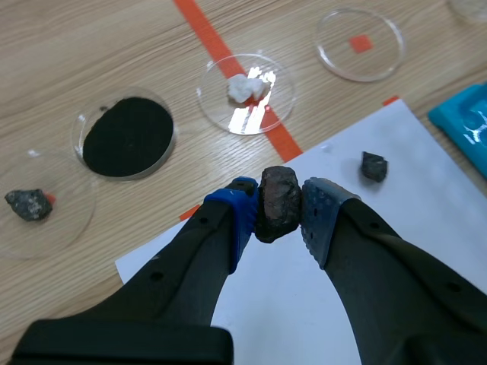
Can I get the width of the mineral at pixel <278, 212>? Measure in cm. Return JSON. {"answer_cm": 1.8}
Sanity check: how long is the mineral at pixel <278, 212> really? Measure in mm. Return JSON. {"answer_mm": 34}
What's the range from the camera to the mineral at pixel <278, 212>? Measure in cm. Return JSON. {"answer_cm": 12.9}
